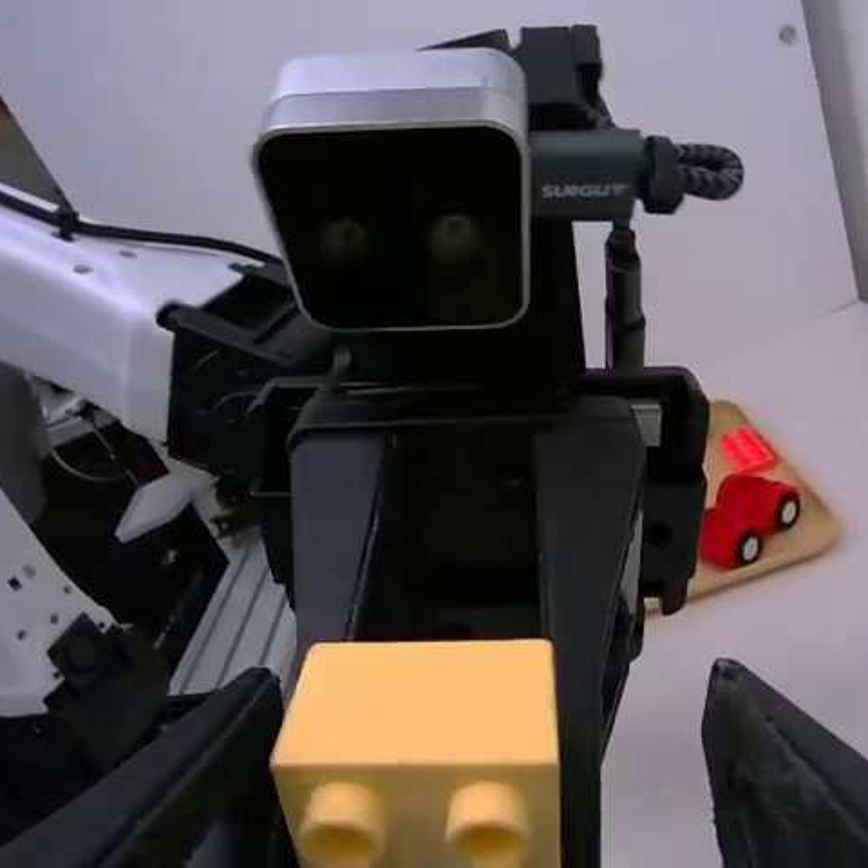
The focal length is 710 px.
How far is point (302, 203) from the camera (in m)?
0.111
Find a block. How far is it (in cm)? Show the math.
Location: (416, 742)
Endpoints: (273, 754), (557, 754)
Span in the image = 557 - 273 = 284 px
Real span: about 3.1 cm
Depth = focal length * real span / span in the image = 710 * 3.1 / 284 = 7.8 cm
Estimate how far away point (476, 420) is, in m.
0.139
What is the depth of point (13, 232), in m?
0.239
